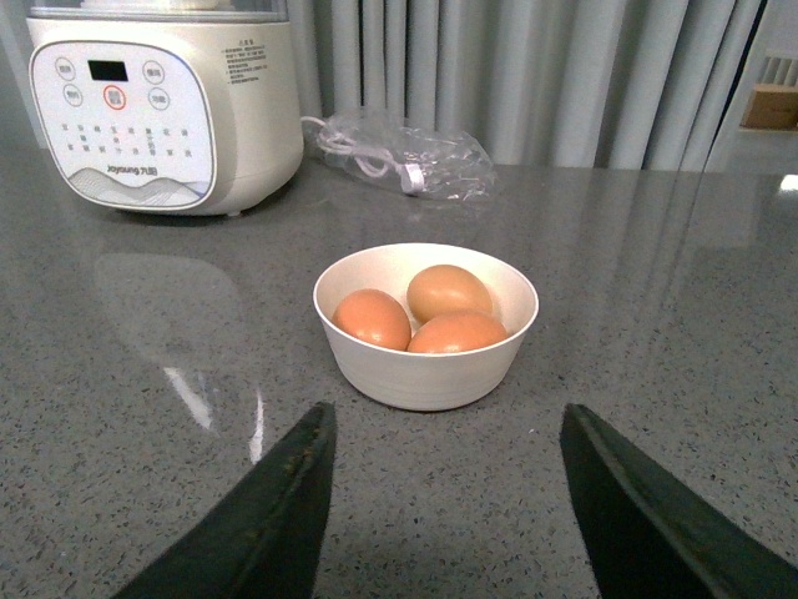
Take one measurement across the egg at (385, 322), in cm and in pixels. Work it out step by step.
Real size ≈ 4.2 cm
Endpoints: (342, 301), (410, 335)
Size in the image = √((410 − 342)² + (335 − 301)²) = 76 px
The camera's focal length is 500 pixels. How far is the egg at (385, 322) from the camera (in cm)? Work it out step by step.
Distance = focal length × real size ÷ size in the image = 500 × 4.2 ÷ 76 = 27.6 cm
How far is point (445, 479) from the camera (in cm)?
21.9
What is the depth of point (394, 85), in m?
0.63
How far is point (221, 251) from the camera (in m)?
0.41
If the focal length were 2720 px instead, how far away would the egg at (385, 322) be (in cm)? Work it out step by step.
Distance = focal length × real size ÷ size in the image = 2720 × 4.2 ÷ 76 = 150.3 cm
